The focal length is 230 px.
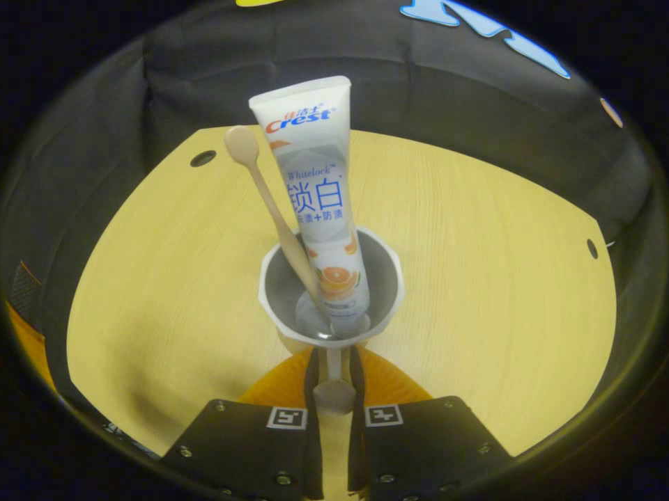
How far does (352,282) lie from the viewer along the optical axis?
113mm

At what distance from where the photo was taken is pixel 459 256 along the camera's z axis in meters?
0.22

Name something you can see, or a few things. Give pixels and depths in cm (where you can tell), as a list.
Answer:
- toothpaste (317, 188): 8.7 cm
- cup (386, 278)

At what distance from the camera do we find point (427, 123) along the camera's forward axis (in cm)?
36.8

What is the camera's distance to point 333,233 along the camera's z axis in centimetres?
9.8

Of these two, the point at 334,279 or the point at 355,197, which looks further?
the point at 355,197

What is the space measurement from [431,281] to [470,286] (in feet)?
0.15

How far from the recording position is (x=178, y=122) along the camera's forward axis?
414 mm

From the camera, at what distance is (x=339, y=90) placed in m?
0.06

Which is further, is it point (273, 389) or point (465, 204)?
point (465, 204)

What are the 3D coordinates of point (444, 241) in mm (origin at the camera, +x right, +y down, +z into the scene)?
(125, -12, 230)

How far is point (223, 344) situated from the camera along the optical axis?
190 millimetres

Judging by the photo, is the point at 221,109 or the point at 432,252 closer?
the point at 432,252

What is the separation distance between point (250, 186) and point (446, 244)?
27.4 cm

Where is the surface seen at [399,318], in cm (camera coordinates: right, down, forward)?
(6.1, 7.2, 19.3)

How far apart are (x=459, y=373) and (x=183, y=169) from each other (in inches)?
21.85

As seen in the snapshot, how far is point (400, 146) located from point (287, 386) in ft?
1.27

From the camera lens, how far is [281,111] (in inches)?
2.69
